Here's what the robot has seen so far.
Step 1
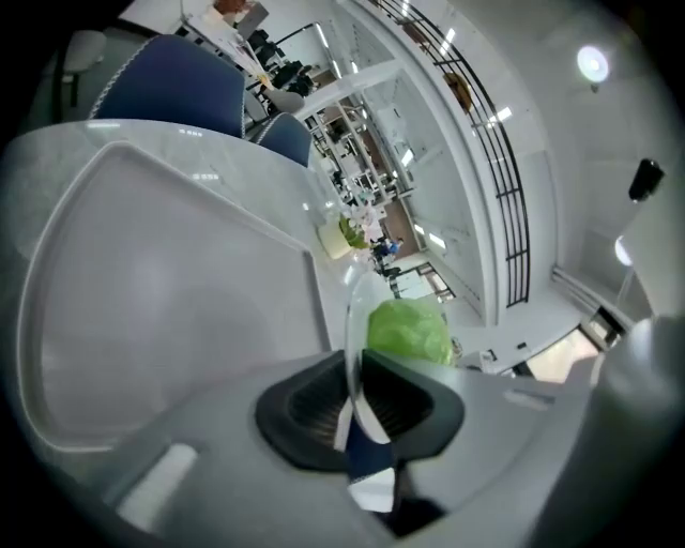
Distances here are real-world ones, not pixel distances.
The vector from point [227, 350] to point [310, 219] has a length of 44.7 cm.
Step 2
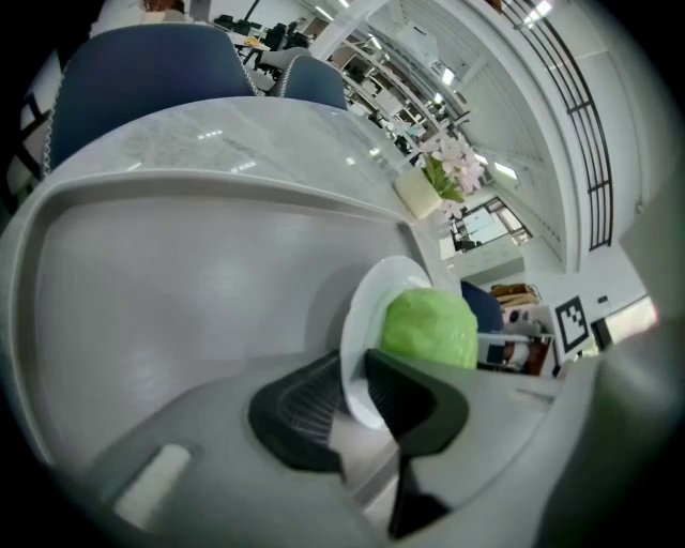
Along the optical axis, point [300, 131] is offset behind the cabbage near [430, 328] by 9.9 cm.
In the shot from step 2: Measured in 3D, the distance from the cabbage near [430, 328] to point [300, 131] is 31.3 cm.
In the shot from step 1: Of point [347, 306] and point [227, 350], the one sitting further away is point [347, 306].
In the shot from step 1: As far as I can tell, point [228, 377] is 12.8 cm from the camera.
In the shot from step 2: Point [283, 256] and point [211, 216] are 5.7 cm apart.
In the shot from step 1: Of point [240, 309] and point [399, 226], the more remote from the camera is point [399, 226].
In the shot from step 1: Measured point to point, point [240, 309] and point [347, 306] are 37.5 cm apart.
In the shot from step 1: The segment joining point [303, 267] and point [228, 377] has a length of 25.0 cm.
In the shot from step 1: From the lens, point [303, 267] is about 34.5 cm away.
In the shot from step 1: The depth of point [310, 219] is 50.5 cm.
